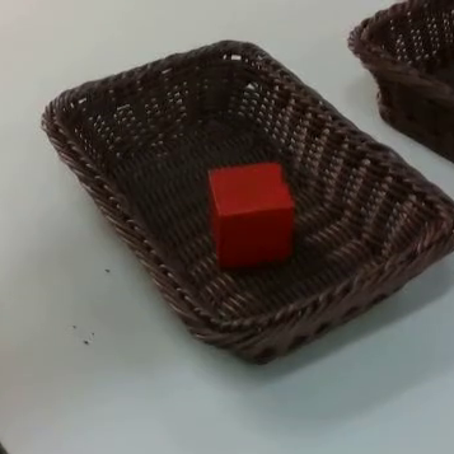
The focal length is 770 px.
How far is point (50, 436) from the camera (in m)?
0.462
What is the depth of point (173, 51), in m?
0.755
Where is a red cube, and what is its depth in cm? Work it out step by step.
Location: (253, 206)
Opposite edges: (246, 166), (259, 263)
Size in pixels = √((259 - 246)² + (263 - 166)²) = 98 px
Actual size ≈ 6.6 cm
Depth = focal length · actual size / size in pixels = 770 · 6.6 / 98 = 51.9 cm
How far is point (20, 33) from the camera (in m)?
0.789
